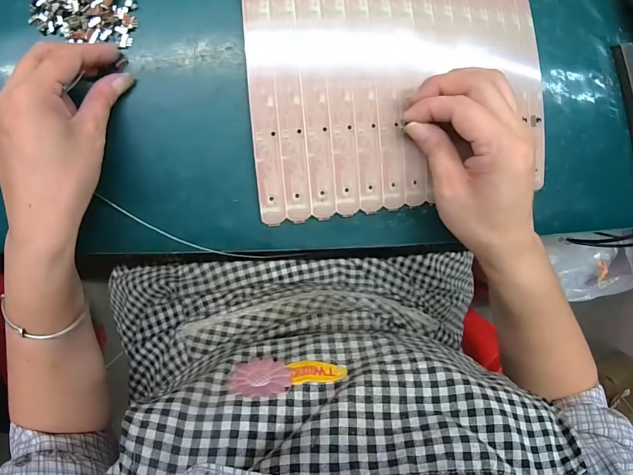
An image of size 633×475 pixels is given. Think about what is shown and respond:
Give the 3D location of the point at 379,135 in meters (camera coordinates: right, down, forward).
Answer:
(0.043, -0.070, 0.259)

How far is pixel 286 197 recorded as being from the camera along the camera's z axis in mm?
257

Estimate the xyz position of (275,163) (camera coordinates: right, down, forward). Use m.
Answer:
(-0.027, -0.048, 0.249)

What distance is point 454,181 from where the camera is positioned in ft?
0.731

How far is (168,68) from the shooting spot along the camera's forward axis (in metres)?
0.227

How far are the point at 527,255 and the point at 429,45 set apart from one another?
0.163 meters

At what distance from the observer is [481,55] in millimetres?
257

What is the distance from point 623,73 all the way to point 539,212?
19.8 centimetres

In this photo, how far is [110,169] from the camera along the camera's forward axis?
23.6cm

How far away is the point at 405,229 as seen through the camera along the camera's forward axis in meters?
0.287

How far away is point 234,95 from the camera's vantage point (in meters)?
0.240

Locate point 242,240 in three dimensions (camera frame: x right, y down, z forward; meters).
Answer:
(-0.050, 0.002, 0.262)

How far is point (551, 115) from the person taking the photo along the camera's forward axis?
0.289 metres

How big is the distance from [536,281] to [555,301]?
3.4cm

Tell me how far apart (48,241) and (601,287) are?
29.28 inches

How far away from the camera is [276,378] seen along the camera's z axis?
0.727ft

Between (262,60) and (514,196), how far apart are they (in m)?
0.177

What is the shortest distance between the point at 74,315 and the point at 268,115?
7.23 inches
